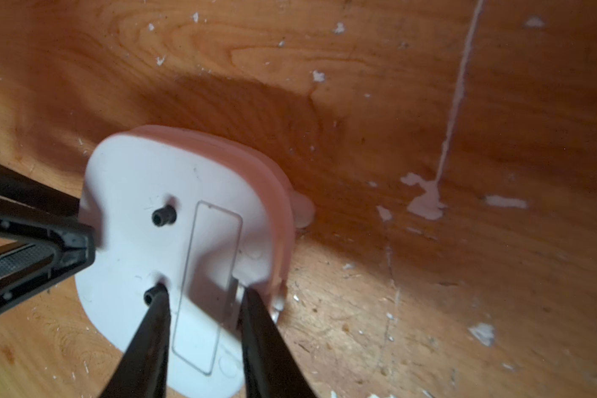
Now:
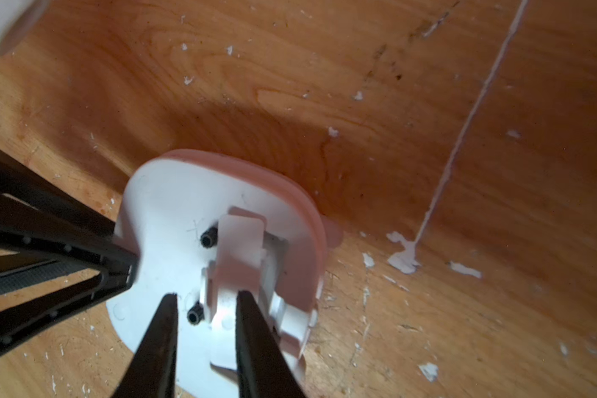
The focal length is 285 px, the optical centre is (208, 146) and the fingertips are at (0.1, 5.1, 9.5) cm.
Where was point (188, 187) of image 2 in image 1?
[144, 163]
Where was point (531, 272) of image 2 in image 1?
[594, 188]
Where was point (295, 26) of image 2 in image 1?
out of view
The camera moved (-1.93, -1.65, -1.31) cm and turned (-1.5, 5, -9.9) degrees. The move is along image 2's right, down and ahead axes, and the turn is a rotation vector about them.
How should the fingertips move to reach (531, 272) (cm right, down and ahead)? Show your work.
Same point in image 1: (594, 188)
Lens distortion: small, but non-square pixels can throw off triangulation
Estimated depth: about 10.9 cm
Right of the camera: about 12.4 cm
Down from the camera: about 4.5 cm
Offset = (right, down, depth) - fingertips = (12.4, 4.5, 10.9) - (0.1, 5.1, 9.5) = (12.3, -0.6, 1.4) cm
Would closing now pinch that exact spot? no
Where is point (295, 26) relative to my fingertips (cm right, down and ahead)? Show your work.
Same point in image 1: out of view, so can't triangulate
Estimated depth: about 14.0 cm
Right of the camera: about 4.3 cm
Down from the camera: about -5.5 cm
Offset = (right, down, depth) - fingertips = (4.3, -5.5, 14.0) - (0.1, 5.1, 9.5) = (4.2, -10.6, 4.5) cm
Would closing now pinch that exact spot? no
